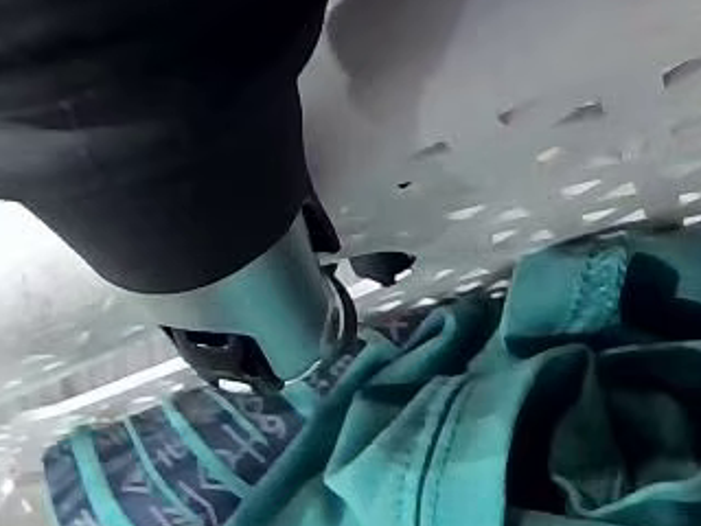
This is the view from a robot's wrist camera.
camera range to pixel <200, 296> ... 0.077 m
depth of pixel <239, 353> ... 0.092 m
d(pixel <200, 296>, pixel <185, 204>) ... 0.015 m
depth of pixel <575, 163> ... 0.094 m
